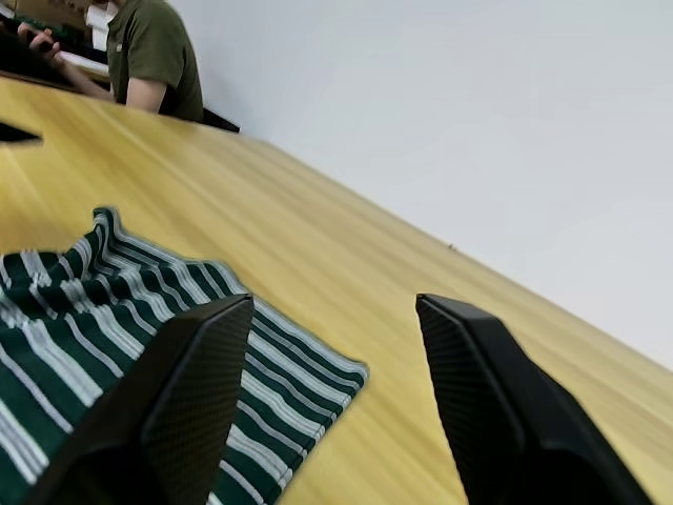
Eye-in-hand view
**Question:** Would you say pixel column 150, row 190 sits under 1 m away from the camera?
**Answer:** Yes

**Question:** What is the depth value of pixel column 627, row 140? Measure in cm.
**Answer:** 51.1 cm

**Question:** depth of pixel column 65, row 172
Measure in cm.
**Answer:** 38.3 cm

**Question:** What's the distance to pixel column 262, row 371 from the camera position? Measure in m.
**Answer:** 0.230 m

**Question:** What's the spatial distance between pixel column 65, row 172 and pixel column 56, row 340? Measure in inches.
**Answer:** 11.6 in

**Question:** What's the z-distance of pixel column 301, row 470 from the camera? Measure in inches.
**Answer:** 7.3 in

